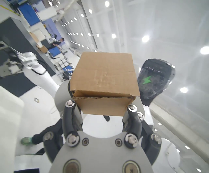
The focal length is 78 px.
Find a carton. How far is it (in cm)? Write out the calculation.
Position in the image: (104, 77)
Edges: (69, 81), (138, 85)
Span in pixels = sqrt((138 - 69)^2 + (85 - 81)^2) = 69 px
True span ≈ 7.6 cm
Distance from the camera = focal length * true span / span in pixels = 78 * 7.6 / 69 = 8.6 cm
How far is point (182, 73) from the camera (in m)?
3.394
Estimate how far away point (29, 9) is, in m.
4.278
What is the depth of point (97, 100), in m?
0.087
